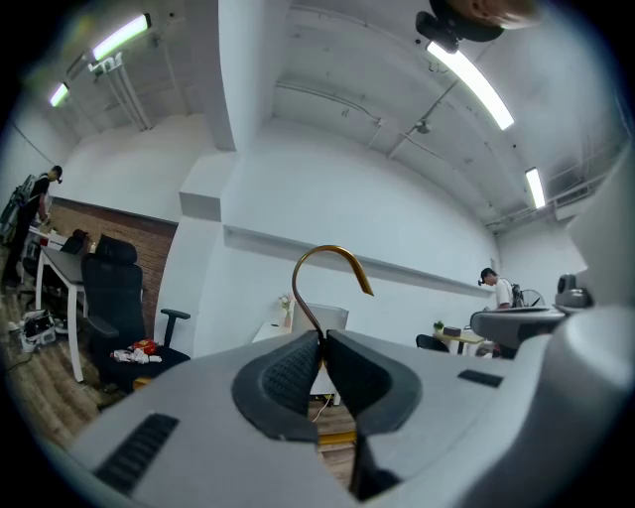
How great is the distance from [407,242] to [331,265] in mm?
912

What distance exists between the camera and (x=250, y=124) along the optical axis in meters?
1.159

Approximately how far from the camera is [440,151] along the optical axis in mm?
1438

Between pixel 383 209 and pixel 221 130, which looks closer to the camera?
pixel 221 130

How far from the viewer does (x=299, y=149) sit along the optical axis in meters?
1.498

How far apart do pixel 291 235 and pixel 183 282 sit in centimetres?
94.3

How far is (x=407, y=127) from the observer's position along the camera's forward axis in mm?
1324

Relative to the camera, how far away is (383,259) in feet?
4.611

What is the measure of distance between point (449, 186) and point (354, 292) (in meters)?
2.509

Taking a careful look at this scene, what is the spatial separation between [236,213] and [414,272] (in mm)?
1963

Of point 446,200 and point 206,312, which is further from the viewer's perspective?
point 446,200

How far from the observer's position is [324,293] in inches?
52.92

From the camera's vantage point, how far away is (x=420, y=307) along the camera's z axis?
157.5 centimetres

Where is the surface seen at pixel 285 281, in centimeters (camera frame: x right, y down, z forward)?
(-29.7, 24.9, 128.5)

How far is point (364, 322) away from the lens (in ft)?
4.465

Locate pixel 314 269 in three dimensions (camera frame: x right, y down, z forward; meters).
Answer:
(-0.046, 0.152, 1.378)

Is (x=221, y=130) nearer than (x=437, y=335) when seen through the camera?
Yes
